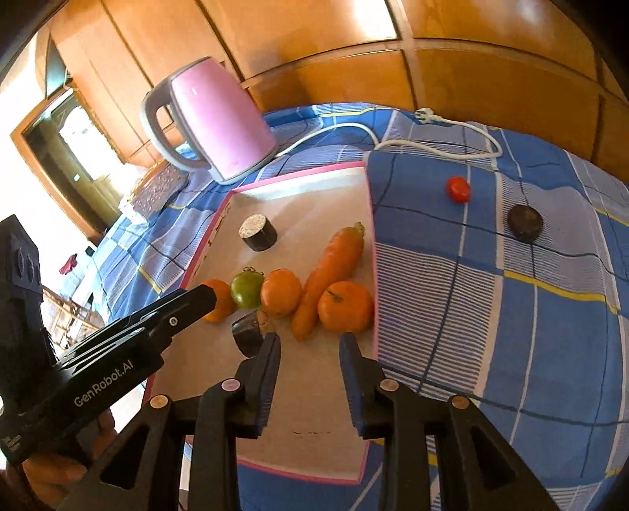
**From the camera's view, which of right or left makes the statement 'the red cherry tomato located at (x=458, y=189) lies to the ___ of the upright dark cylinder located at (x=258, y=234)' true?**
right

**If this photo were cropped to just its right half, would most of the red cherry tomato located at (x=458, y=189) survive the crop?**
yes

